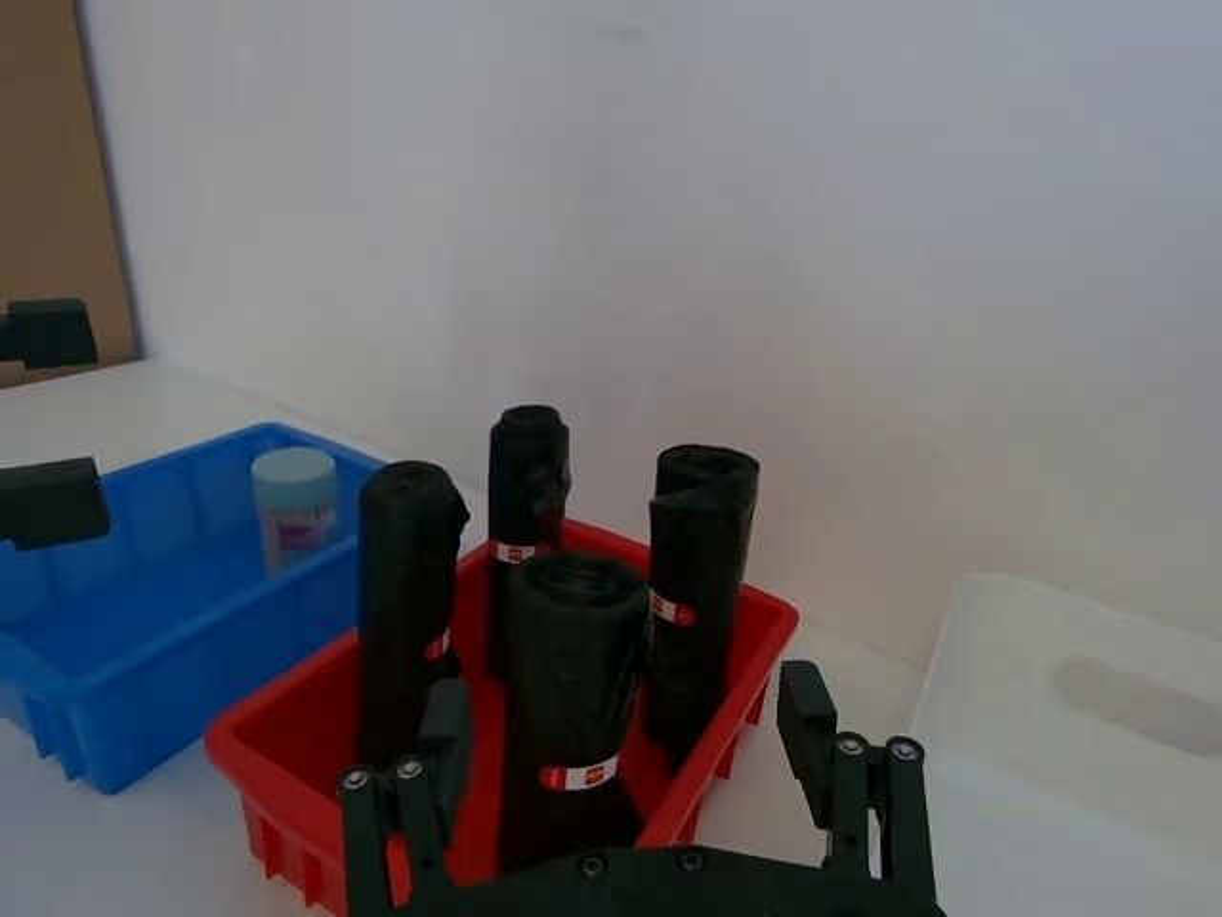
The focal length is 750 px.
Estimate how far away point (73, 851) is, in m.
0.315
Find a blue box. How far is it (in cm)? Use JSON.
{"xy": [184, 591], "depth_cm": 47.3}
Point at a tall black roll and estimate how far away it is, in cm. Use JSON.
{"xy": [701, 507], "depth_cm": 32.8}
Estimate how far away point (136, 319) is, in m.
0.827
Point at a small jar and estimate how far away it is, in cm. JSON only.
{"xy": [294, 478], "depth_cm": 45.7}
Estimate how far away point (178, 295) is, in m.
0.776
